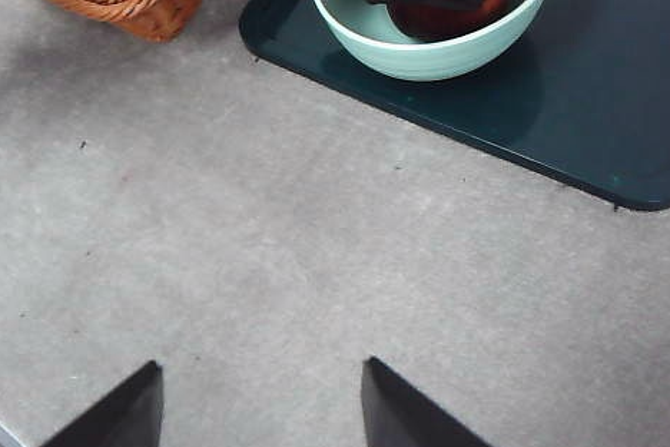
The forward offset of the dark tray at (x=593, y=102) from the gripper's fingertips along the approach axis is 0.217 meters.
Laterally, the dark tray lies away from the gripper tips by 0.165 meters right.
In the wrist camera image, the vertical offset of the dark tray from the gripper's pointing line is 0.013 meters up.
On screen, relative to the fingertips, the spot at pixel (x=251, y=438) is lower.
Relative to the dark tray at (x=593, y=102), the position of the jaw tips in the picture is lower.
